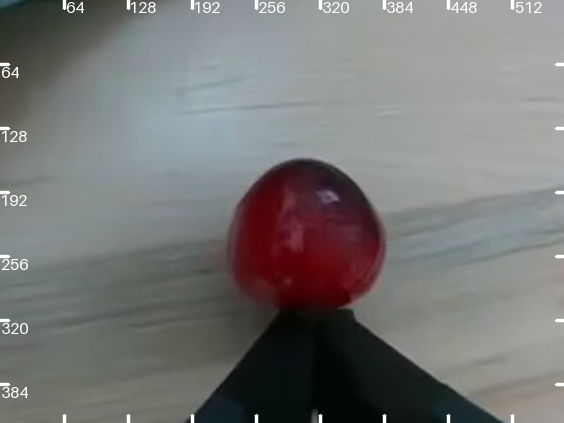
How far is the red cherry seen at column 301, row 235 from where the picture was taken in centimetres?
approx. 10 centimeters
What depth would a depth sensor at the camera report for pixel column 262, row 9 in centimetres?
approx. 12 centimeters
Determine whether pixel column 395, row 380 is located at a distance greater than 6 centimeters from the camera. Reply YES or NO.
YES
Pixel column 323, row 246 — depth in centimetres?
approx. 10 centimeters
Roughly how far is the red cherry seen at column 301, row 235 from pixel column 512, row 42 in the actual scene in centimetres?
approx. 6 centimeters
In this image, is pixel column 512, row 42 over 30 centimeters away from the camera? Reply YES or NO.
NO
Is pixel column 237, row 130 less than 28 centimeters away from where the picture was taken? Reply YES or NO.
YES
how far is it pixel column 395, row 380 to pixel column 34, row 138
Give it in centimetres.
approx. 7 centimeters
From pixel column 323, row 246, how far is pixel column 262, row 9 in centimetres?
approx. 5 centimeters
